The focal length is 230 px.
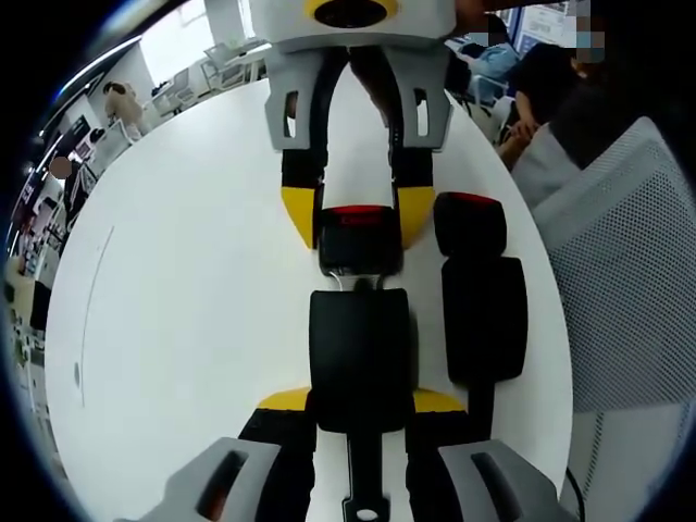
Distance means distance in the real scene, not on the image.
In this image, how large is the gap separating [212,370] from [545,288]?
0.888 feet

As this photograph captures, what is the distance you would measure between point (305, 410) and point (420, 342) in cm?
8.4

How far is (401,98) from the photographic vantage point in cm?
9.4

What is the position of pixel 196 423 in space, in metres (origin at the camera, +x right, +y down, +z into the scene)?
(-0.120, 0.110, 0.115)

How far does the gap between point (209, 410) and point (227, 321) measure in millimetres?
70

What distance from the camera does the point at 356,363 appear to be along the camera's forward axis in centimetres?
10.3

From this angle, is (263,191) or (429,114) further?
(263,191)

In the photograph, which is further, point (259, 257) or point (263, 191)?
point (263, 191)

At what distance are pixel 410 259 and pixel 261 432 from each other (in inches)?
5.44

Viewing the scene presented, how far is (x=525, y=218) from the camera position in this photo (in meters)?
0.176

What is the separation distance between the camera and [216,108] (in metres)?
0.312

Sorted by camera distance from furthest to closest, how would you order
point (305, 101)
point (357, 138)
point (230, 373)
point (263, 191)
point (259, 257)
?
point (357, 138), point (263, 191), point (259, 257), point (230, 373), point (305, 101)

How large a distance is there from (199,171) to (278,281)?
20.4cm

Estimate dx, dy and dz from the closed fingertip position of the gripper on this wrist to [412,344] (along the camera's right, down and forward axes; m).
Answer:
(0.031, -0.016, 0.022)

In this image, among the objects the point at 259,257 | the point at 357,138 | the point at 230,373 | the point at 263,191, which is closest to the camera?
the point at 230,373

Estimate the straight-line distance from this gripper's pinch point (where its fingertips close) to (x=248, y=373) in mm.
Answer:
78

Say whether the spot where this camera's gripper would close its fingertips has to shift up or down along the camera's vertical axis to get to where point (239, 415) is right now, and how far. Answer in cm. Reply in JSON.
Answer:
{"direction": "down", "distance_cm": 3.5}

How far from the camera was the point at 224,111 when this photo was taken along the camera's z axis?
0.294 m

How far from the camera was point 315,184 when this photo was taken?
0.131 metres

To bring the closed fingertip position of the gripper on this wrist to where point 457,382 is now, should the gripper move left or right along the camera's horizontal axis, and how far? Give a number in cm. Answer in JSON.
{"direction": "right", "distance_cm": 5.5}

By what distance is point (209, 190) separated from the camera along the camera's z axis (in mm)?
198

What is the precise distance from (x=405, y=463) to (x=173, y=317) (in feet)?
0.678

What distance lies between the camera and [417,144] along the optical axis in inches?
4.33

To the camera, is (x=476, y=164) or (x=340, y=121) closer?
(x=476, y=164)

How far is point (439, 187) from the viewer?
0.615 ft

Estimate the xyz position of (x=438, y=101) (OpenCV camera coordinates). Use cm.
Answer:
(4.4, -9.5, 9.2)

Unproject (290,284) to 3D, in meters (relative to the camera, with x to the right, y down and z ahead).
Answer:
(-0.046, 0.005, 0.156)
